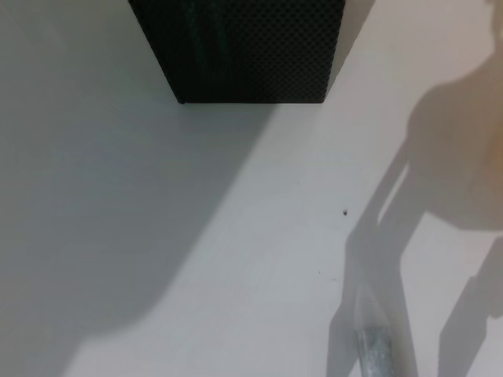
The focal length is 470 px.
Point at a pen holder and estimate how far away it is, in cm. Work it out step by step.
Location: (235, 47)
Endpoints: (153, 51), (334, 51)
Size in the image = 334 - 153 = 181 px
Actual size ≈ 7.0 cm
Distance from the camera = focal length × actual size / size in the image = 470 × 7.0 / 181 = 18.2 cm
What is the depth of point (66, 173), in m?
0.23
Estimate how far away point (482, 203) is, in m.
0.21
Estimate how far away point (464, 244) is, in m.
0.21
